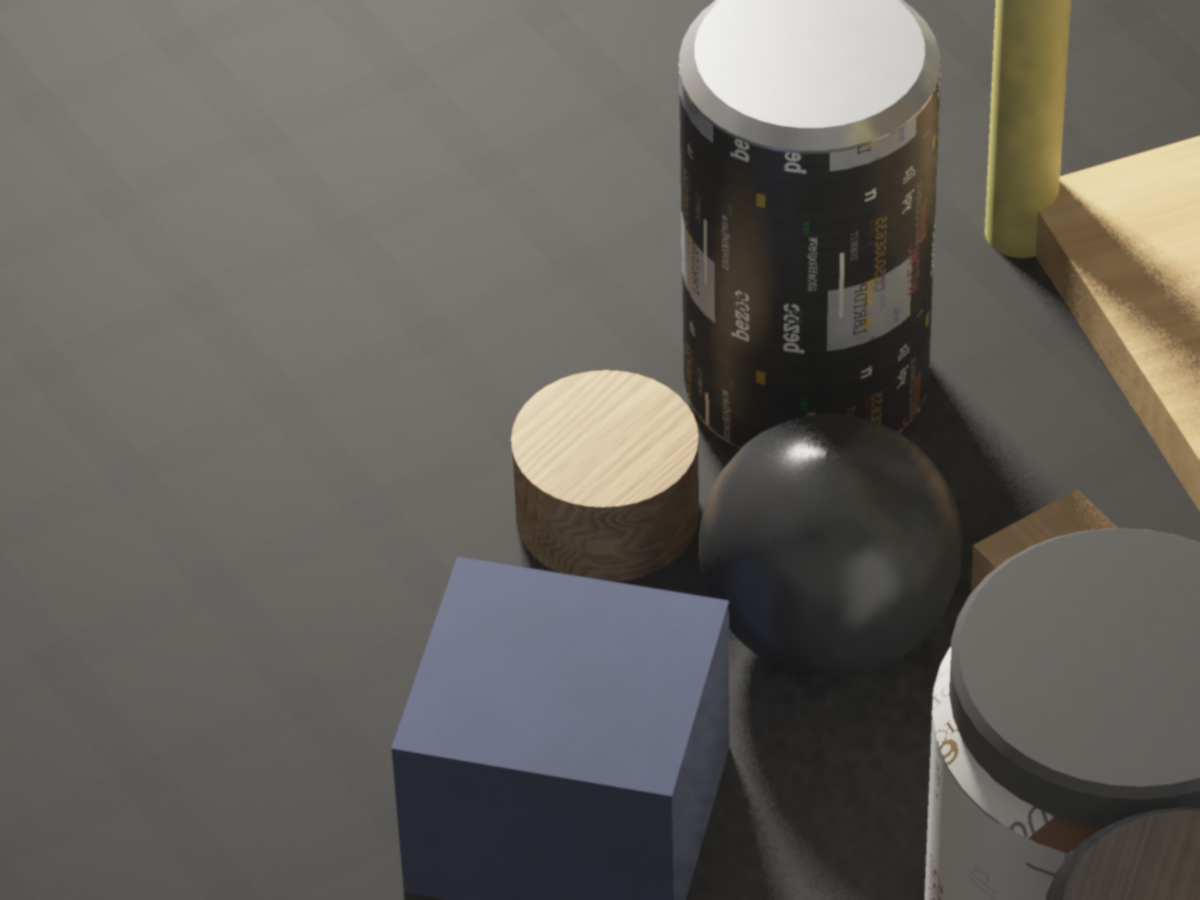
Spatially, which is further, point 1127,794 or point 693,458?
point 693,458

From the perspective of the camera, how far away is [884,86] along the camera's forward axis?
122.0 centimetres

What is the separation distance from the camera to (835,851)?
1210mm

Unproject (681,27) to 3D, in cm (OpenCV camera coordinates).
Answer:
(2.4, -12.3, 141.9)

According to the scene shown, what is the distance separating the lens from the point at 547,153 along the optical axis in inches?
54.48

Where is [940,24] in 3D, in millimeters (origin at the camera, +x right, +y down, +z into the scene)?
(99, -123, 1417)

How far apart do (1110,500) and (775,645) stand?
0.121 meters

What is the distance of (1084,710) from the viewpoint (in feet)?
3.560

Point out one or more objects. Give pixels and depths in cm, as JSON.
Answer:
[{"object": "can", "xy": [807, 211], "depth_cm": 122.6}]

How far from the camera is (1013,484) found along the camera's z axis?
4.242 feet

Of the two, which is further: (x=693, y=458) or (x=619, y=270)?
(x=619, y=270)

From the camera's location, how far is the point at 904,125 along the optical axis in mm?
1217

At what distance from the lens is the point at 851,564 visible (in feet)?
3.943

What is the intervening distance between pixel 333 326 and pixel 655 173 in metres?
0.106

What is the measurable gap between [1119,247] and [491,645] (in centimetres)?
24.3

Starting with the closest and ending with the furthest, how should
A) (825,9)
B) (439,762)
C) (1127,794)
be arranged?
1. (1127,794)
2. (439,762)
3. (825,9)

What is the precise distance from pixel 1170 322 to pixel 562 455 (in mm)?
172

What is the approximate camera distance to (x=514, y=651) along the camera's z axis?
3.884ft
